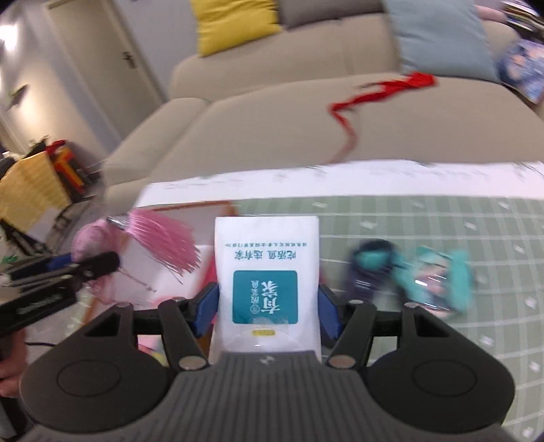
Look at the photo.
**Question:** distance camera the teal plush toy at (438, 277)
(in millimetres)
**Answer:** About 283 millimetres from the camera.

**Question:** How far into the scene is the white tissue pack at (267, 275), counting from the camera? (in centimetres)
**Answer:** I'd estimate 12.5 centimetres.

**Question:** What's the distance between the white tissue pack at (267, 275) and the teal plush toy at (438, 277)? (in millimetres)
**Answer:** I'd say 281 millimetres.

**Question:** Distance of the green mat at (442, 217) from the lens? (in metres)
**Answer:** Roughly 0.367 metres.

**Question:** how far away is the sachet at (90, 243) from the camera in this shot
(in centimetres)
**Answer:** 17.4 centimetres or so.

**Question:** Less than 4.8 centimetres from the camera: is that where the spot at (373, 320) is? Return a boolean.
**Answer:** false

